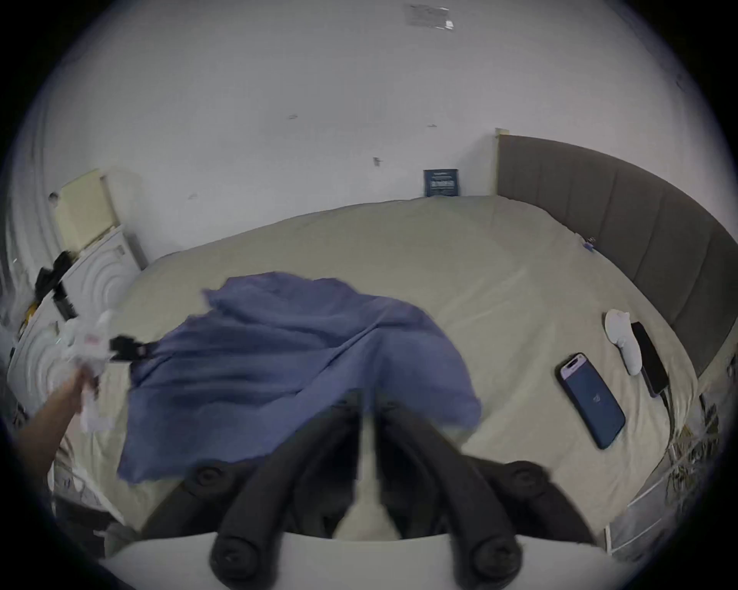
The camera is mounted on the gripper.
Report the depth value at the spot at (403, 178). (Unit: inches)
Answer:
36.3 in
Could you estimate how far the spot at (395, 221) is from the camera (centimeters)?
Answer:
69.1 cm
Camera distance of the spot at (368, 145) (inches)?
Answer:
32.3 in
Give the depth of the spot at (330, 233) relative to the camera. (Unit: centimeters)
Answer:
67.9 cm
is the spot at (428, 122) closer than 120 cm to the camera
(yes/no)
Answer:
yes
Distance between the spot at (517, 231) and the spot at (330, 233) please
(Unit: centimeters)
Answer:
57.1 cm
